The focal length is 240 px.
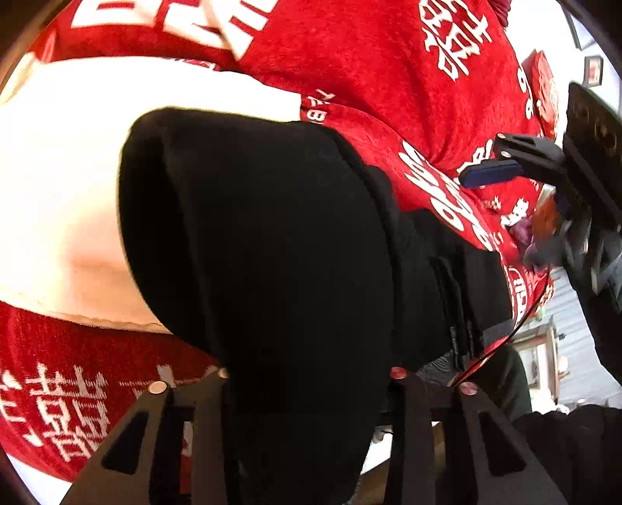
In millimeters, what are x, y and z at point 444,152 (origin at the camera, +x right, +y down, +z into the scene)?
(369, -313, 546)

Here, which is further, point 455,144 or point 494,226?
point 494,226

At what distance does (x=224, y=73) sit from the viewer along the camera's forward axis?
8.64 inches

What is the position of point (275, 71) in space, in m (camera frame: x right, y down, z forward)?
(-0.065, -0.333, 0.311)

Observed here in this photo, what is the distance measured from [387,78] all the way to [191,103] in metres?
0.389

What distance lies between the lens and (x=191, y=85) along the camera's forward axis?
176 mm

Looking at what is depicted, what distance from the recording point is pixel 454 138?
496 millimetres

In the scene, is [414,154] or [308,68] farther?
[414,154]

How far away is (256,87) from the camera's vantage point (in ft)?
0.800

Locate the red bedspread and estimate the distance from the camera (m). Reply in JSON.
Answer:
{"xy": [369, 78], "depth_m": 0.350}

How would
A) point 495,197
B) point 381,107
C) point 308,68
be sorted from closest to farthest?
point 308,68 → point 381,107 → point 495,197

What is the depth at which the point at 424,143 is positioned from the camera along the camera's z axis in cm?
51.2

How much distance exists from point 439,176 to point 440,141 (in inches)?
3.79

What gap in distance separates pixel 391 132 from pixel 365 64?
167 mm

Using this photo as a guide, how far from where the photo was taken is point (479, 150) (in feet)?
1.803

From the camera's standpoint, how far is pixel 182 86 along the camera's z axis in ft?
0.552

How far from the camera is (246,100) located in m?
0.218

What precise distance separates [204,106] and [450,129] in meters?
0.583

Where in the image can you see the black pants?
[272,241]
